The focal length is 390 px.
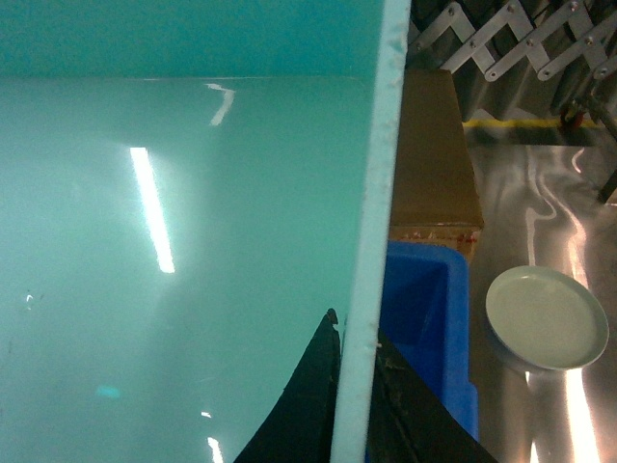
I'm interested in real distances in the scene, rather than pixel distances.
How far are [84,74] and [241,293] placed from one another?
5.29 inches

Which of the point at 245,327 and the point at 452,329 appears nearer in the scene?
the point at 245,327

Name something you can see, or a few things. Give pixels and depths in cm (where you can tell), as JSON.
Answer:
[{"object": "pale dish", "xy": [547, 319], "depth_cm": 65.7}, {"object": "cardboard box", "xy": [434, 155]}, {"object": "metal counter", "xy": [540, 193], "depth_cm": 85.3}]

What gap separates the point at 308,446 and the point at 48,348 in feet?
0.503

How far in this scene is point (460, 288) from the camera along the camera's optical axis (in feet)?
0.995

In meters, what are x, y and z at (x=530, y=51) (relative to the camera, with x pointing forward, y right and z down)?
(0.823, 0.461, -0.403)

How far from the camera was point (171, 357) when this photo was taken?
15.4 centimetres

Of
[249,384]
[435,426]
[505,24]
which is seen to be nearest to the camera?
[435,426]

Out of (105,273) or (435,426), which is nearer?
(435,426)

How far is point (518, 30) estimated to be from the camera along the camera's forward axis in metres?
0.796

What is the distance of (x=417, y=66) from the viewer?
893 millimetres

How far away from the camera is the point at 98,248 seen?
0.170 m

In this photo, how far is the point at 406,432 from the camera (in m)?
0.065

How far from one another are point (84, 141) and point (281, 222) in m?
0.105

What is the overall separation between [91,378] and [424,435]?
0.148 m

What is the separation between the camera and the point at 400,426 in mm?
66

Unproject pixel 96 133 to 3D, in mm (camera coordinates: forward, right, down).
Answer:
(180, -103, -50)

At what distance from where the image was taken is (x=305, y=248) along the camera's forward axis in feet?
0.502
